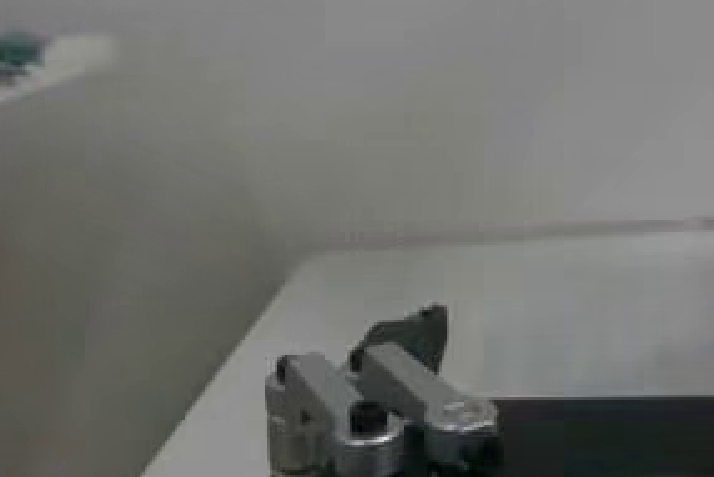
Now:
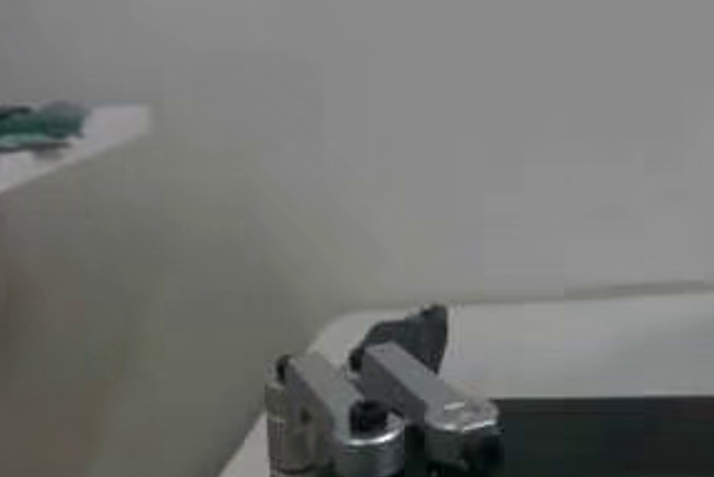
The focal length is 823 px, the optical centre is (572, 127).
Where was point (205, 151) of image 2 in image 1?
[174, 85]
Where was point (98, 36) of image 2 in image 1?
out of view
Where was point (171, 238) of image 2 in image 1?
[140, 174]
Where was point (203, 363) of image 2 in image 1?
[176, 301]
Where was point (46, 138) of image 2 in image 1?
[3, 65]
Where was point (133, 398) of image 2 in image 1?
[106, 335]
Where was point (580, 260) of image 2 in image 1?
[557, 199]
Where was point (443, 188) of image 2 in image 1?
[418, 125]
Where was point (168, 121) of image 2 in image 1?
[134, 54]
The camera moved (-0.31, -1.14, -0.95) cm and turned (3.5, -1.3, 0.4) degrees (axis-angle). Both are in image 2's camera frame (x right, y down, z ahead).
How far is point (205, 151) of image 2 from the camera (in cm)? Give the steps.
Match in image 1: (174, 85)
Lens distortion: small
Without the rotation = (174, 85) rotated by (-3.5, 1.3, -0.4) degrees = (197, 138)
Shift in y = 138 - 151 = -13 px
Pixels from centre = 138 - 127 = 11 px
Depth = (focal length * move down - pixels from centre * move ahead) / shift = (823 * (-1.14) - 11 * (-0.95)) / (-13) = (-938.22 - (-10.45)) / (-13) = -927.77 / (-13) = 71.4 cm
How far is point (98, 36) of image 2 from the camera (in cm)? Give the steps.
Match in image 1: out of view, so can't triangulate
Depth ≈ 68.1 cm
